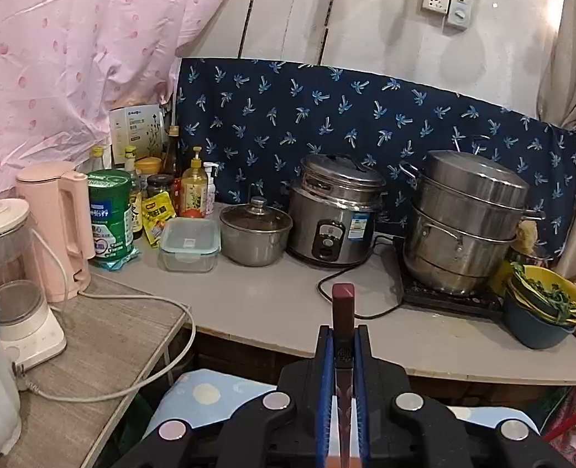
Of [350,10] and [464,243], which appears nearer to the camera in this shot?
[464,243]

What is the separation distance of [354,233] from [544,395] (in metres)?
0.76

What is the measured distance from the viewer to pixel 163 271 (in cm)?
77.2

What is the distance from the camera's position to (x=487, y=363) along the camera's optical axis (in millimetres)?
594

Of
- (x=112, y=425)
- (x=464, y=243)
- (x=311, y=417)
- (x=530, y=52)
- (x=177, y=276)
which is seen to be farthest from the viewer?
(x=530, y=52)

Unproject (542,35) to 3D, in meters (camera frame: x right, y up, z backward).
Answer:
(0.893, 0.760, -0.829)

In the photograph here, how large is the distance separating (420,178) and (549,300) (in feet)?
1.41

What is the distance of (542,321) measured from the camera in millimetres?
595

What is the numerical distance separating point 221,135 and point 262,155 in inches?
6.39

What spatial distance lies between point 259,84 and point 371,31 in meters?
0.42

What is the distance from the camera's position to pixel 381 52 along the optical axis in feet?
3.27

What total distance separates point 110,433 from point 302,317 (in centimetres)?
44.5

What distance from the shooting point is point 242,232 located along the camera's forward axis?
81.8 centimetres

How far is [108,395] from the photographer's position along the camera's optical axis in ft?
1.29

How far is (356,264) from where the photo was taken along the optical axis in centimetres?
90.6

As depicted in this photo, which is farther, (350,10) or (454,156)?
(350,10)

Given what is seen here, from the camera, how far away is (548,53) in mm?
849

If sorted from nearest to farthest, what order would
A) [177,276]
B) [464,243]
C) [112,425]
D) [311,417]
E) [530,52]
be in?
[311,417] < [112,425] < [464,243] < [177,276] < [530,52]

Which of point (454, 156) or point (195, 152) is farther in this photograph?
point (195, 152)

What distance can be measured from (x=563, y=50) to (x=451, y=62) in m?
0.44

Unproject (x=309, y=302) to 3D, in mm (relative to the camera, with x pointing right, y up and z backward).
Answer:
(47, -151, -745)

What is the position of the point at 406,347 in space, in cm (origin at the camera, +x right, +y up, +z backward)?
(23.7, -23.1, -63.5)

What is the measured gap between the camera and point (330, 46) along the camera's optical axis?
1.02 m
